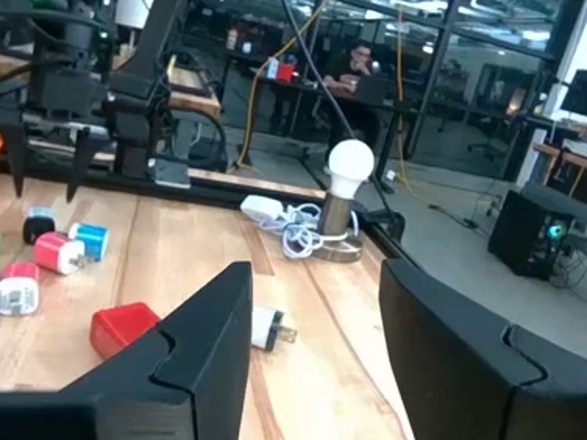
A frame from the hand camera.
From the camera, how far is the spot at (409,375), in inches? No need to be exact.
4 in
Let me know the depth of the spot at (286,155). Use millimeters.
4222 mm
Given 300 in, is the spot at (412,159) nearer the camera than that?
yep
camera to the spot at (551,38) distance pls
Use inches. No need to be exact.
169 in
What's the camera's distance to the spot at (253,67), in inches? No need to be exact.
149 in
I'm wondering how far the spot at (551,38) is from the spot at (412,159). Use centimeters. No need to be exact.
154 cm
